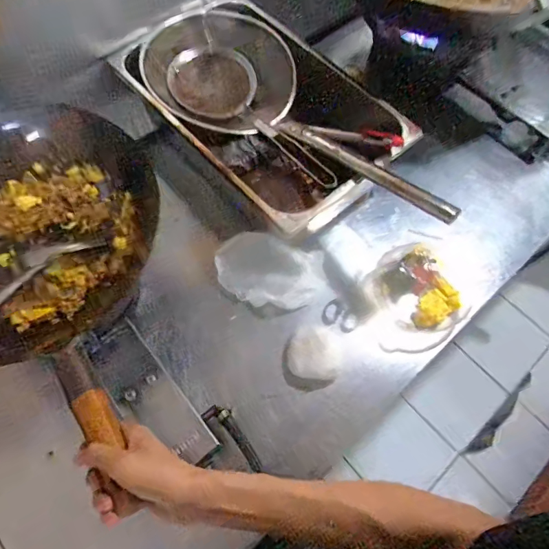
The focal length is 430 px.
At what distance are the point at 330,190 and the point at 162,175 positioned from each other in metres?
0.407

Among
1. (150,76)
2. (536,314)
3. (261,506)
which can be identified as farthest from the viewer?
(536,314)

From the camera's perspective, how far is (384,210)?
0.871 metres

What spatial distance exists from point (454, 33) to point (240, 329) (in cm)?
70.3

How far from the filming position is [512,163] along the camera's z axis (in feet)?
2.958

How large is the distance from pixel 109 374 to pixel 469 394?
1.459m

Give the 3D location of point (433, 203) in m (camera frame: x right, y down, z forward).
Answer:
(0.231, -0.104, 0.621)

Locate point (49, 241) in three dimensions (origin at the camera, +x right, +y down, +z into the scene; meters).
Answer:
(-0.352, -0.052, 0.664)

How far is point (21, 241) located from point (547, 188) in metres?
0.988

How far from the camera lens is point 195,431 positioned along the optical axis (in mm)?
599

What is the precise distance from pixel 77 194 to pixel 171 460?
448mm

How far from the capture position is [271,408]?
2.253 feet

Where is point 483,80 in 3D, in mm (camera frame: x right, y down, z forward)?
(428, -399, 873)

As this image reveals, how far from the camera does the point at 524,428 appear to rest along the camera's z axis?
59.14 inches

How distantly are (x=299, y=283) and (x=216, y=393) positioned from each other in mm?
230

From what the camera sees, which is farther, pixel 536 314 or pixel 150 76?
pixel 536 314

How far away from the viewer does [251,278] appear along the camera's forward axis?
2.480 ft

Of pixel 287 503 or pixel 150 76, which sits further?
pixel 150 76

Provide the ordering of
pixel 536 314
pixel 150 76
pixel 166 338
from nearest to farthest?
pixel 166 338
pixel 150 76
pixel 536 314

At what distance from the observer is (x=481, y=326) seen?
1.785 metres

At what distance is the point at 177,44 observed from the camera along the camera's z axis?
0.861 meters

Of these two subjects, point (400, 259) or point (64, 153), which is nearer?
point (64, 153)

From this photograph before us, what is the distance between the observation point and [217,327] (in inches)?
29.15
